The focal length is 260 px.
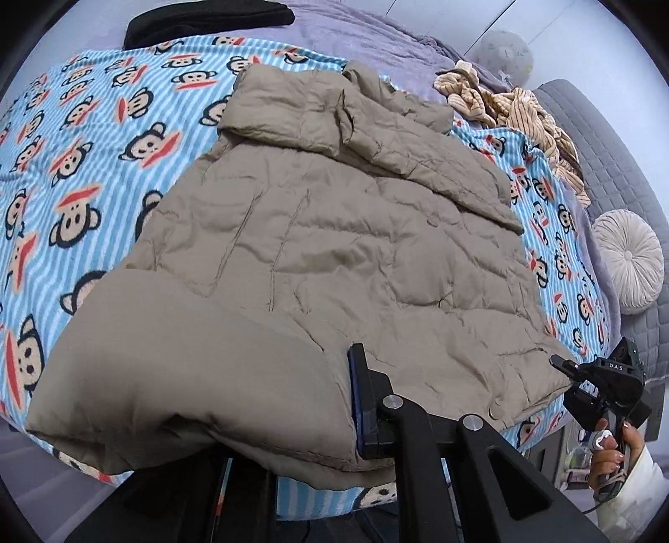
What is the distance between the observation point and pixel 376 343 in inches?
7.51

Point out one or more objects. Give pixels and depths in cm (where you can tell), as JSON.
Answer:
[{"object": "large tan quilted puffer jacket", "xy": [334, 233], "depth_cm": 22.1}, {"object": "striped beige garment", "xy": [514, 109], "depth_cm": 49.3}, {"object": "black garment", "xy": [208, 18]}, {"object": "grey quilted sofa", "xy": [606, 138]}, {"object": "round cushion", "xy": [627, 259]}, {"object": "blue striped monkey-print blanket", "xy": [84, 138]}]

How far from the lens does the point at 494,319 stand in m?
0.27

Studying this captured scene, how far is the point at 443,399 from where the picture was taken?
0.17 meters

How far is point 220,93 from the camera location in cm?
27.3

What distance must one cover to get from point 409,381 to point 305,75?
425mm

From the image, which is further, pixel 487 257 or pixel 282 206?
pixel 487 257

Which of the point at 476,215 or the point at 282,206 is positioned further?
the point at 476,215

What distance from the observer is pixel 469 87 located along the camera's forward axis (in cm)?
57.0

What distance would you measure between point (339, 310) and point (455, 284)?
14.7 cm

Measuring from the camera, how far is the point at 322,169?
258 mm

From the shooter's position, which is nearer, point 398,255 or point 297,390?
point 297,390

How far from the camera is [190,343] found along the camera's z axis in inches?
2.44

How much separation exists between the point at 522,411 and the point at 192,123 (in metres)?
0.50

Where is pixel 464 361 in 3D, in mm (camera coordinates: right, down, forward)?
(112, 67, 200)

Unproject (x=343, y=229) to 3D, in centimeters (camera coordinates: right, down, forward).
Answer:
(0.6, -5.0, 22.5)

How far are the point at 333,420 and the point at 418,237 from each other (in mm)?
217

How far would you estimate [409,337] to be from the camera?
205mm
